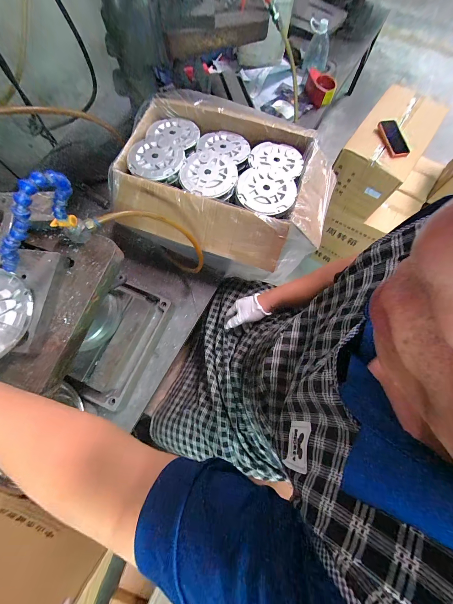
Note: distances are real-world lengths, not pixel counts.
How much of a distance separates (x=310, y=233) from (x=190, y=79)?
67.8cm

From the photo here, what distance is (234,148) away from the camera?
613mm

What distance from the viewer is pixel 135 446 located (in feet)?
0.889

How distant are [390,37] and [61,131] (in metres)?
1.946

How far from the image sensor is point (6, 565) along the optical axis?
404mm

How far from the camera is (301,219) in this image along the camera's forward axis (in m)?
0.533

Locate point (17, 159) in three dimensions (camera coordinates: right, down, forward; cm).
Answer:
(-77.0, -52.4, 87.8)

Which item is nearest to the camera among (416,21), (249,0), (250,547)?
(250,547)

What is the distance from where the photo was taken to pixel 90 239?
15.38 inches

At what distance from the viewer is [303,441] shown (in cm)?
22.6

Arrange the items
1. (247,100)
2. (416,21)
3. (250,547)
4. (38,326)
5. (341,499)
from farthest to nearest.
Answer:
(416,21) > (247,100) > (38,326) > (250,547) > (341,499)

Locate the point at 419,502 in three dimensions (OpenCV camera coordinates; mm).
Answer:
(110, 115, 137)

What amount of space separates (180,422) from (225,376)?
0.173 m

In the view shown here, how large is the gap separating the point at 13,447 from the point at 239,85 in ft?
3.699

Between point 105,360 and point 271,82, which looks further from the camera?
point 271,82

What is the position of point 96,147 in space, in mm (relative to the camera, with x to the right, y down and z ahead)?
(-444, -528, 819)

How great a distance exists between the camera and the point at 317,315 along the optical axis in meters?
0.330

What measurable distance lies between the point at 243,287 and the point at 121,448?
0.508 m

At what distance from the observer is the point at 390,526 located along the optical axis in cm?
14.3

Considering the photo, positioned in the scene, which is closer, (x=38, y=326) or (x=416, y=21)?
(x=38, y=326)

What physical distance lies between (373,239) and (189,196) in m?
0.909

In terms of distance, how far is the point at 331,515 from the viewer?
162 mm

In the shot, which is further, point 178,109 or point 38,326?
point 178,109
